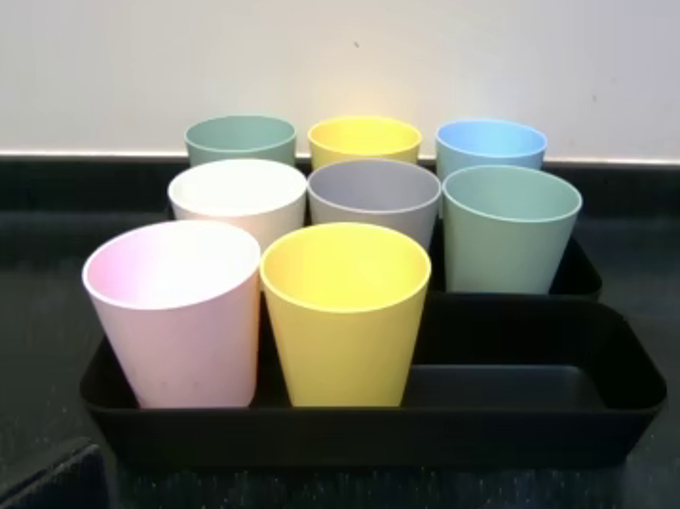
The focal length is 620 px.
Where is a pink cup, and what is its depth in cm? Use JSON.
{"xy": [171, 272], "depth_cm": 29.1}
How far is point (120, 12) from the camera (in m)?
0.424
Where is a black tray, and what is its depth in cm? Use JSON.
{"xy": [534, 390], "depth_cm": 33.4}
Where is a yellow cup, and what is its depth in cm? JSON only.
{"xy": [348, 268], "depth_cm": 30.2}
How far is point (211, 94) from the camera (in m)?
0.454
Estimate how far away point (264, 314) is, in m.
0.307
